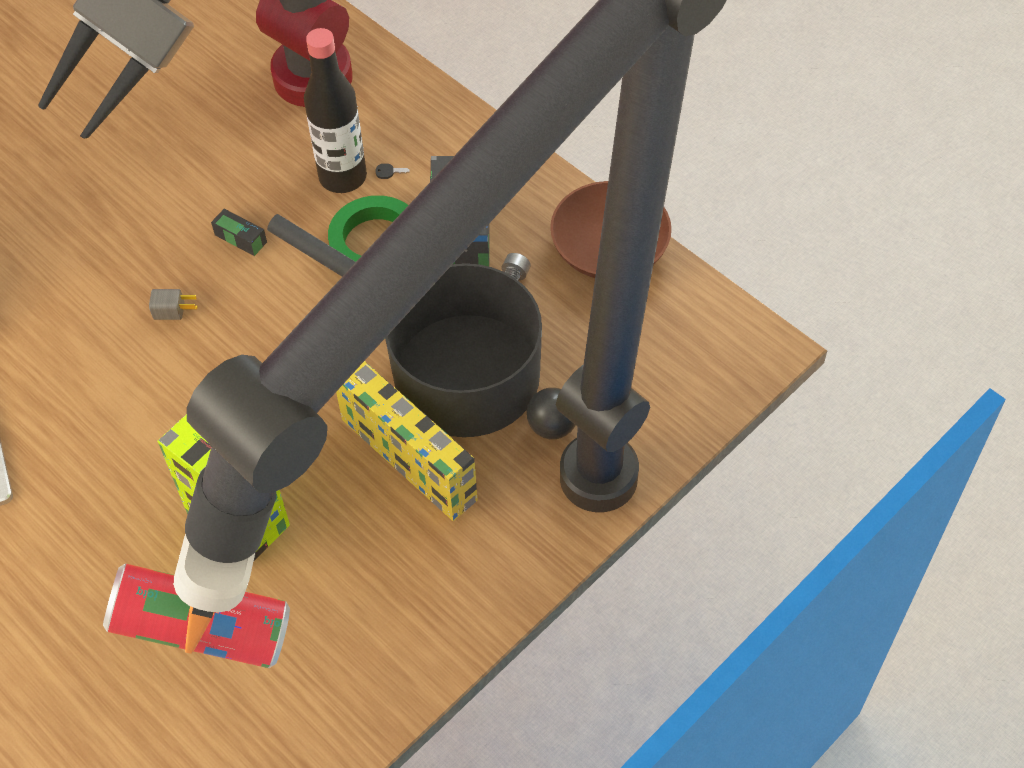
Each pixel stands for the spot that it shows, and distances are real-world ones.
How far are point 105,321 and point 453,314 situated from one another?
40.5 cm

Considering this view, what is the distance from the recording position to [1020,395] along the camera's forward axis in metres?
2.648

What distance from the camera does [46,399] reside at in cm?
174.7

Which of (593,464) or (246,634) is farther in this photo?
(593,464)

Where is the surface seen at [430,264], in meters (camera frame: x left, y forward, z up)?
(0.055, 1.047, 0.080)

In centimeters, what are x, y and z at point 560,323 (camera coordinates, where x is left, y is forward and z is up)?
(-5.6, 179.1, 7.0)

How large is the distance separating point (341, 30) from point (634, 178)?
30.77 inches

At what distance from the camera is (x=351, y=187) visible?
189.8cm

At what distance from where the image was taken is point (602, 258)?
1357 mm

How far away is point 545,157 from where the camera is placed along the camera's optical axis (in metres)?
1.081

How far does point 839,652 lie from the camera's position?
1.812 m

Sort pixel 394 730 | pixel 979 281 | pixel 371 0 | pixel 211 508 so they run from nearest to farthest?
pixel 211 508 → pixel 394 730 → pixel 979 281 → pixel 371 0

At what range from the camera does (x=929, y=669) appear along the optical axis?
2.382m

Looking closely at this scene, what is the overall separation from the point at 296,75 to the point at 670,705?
3.576 feet

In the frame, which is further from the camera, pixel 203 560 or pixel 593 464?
pixel 593 464

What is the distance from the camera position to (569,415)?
1545mm

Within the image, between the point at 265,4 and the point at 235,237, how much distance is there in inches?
11.62
